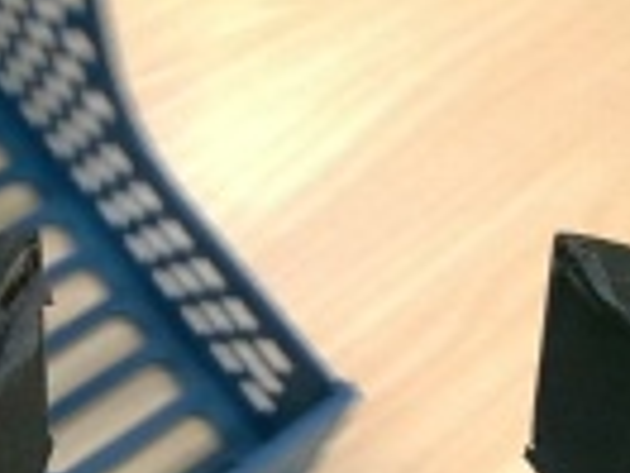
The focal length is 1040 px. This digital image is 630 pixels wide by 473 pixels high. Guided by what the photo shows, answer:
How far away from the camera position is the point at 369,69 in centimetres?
47.2

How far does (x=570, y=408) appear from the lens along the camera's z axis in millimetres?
99

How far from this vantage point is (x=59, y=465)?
1.179ft

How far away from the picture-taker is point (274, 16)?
0.48m

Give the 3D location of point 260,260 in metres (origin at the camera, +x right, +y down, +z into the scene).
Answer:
(-0.023, 0.010, 0.414)

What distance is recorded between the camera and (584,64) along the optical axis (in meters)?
0.49

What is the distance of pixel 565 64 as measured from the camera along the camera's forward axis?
49.3cm

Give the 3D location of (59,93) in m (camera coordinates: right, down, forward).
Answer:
(-0.092, -0.051, 0.365)

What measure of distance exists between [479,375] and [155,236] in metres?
0.14

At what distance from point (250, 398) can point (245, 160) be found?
4.55 inches

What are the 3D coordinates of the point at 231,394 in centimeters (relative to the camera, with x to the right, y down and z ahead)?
(-3.1, 5.7, 37.5)

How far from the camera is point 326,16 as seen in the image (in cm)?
48.3

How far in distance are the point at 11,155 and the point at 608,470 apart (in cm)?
36.1

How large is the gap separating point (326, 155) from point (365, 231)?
39 mm

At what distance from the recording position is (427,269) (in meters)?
0.43

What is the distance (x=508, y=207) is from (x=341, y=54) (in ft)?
0.33

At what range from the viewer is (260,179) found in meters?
0.43
